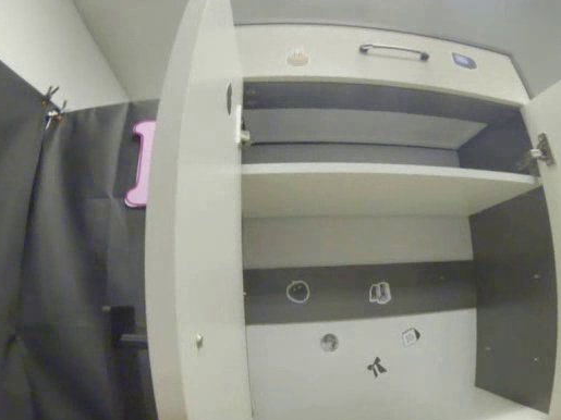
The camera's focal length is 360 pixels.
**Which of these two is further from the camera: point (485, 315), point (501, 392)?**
I think point (485, 315).

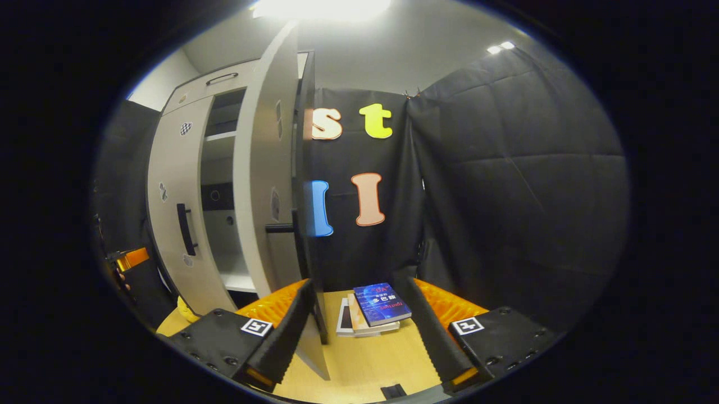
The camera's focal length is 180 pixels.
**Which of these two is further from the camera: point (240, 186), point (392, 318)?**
I think point (392, 318).

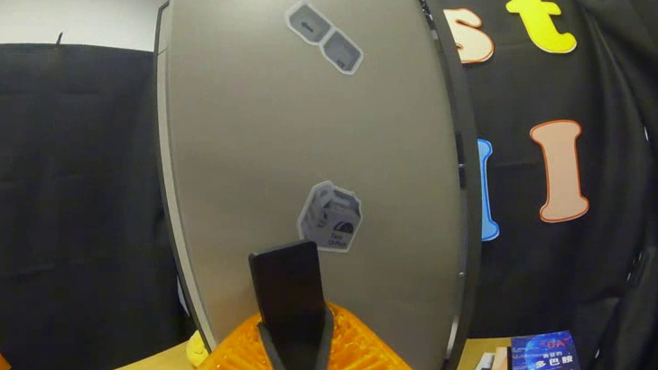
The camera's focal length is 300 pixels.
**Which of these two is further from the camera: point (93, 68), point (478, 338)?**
I think point (93, 68).

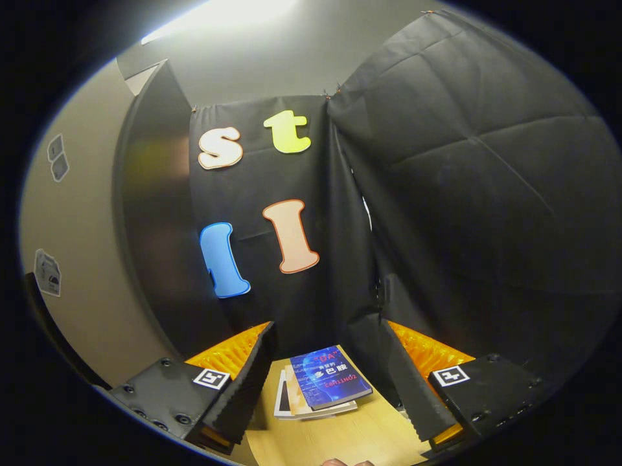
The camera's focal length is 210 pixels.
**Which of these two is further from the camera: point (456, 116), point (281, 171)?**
I think point (281, 171).

